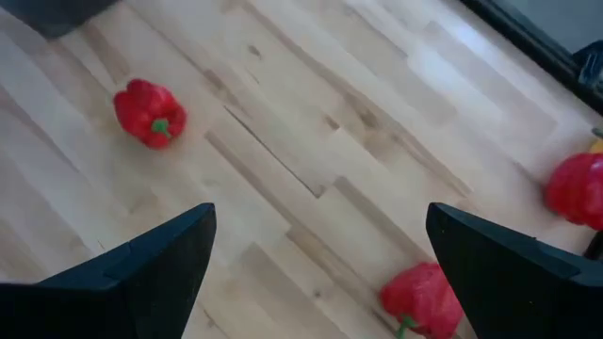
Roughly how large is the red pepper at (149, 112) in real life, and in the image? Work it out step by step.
Real size: about 7.1 cm
Edges: (126, 90), (174, 137)
Apparent size = sqrt((174 - 126)^2 + (137 - 90)^2) = 67 px
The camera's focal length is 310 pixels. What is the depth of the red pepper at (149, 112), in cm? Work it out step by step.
Distance from the camera = focal length * real size / apparent size = 310 * 7.1 / 67 = 32.9 cm
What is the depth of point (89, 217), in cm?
34.8
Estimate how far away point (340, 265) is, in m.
0.35
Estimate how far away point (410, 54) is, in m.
0.42
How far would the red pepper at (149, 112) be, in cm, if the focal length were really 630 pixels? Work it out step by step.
Distance from the camera = focal length * real size / apparent size = 630 * 7.1 / 67 = 66.8 cm
